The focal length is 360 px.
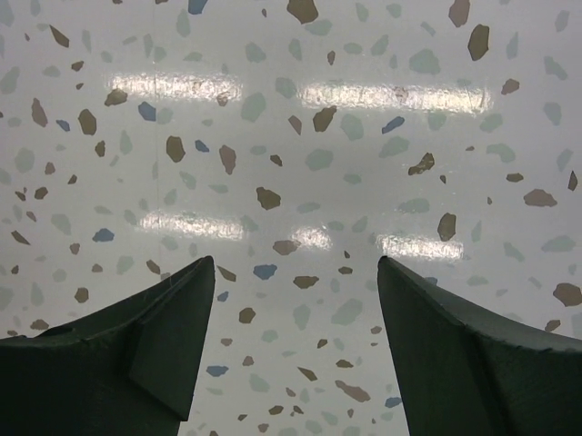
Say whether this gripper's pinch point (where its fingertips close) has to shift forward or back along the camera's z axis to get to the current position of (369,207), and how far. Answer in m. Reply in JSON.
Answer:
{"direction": "forward", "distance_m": 0.104}

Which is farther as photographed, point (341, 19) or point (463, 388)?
point (341, 19)

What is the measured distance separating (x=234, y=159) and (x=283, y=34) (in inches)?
3.53

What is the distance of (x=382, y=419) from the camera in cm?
29.3

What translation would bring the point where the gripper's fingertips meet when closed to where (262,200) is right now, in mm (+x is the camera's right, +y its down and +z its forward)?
(-25, -35, 113)

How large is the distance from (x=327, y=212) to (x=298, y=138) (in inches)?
2.19

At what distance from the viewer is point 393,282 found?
126mm

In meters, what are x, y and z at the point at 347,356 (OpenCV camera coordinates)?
(0.039, 0.105, 0.283)

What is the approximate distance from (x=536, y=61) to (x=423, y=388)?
8.68 inches

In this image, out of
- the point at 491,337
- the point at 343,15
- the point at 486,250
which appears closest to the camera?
the point at 491,337

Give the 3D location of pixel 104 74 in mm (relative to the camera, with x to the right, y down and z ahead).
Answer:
(-140, -108, 256)

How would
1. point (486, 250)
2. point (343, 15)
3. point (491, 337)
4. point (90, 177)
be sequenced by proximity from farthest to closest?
point (90, 177), point (486, 250), point (343, 15), point (491, 337)

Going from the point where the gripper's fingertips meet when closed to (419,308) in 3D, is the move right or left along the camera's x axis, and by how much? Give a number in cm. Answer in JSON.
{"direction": "right", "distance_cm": 3.5}

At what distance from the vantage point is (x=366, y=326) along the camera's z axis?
0.902ft

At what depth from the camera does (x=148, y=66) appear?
9.84 inches

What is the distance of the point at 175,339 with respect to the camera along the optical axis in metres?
0.102

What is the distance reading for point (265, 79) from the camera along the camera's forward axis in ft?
0.793

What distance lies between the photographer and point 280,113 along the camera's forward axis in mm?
246

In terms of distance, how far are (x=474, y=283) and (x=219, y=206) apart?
19.4 cm

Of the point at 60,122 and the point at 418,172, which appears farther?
the point at 60,122

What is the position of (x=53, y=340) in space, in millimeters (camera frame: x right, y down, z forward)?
(-45, 21, 65)

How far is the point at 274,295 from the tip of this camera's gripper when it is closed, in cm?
13.6

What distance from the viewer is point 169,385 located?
9.8 cm

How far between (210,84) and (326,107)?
0.269ft

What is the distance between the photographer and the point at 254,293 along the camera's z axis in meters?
0.281

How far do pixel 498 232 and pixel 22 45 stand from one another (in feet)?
1.202

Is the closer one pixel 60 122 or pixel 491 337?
pixel 491 337
